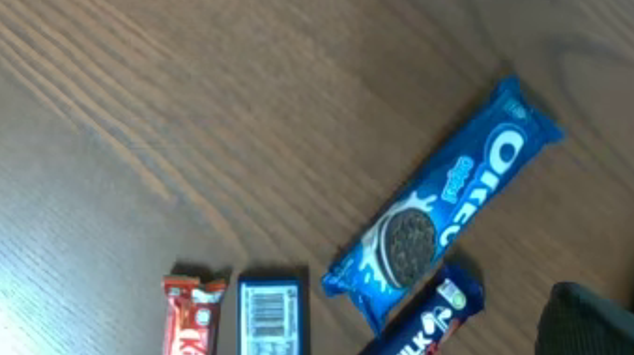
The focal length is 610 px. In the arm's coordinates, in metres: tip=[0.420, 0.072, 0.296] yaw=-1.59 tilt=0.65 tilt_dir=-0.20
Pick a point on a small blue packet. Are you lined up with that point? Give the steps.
Small blue packet: pixel (472, 165)
Spot straight below the gripper: (188, 231)
Error right in the picture ≈ 0.175 m
Error up in the picture ≈ 0.043 m
Picture right, in the arm's axes = (cos(yaw), sin(yaw)) = (cos(-1.59), sin(-1.59)) = (-0.019, -1.000)
Picture up, in the arm's axes = (-sin(yaw), cos(yaw)) = (1.000, -0.019)
Move = error right × picture right + error up × picture up = 0.175 × (-0.019, -1.000) + 0.043 × (1.000, -0.019) = (0.040, -0.176) m
Goal = tip + move = (0.420, 0.072) + (0.040, -0.176) = (0.460, -0.104) m
Length of the move = √(0.040² + (-0.176)²) = 0.180 m
Lined up (within 0.02 m)? 0.180 ≥ 0.02, so no
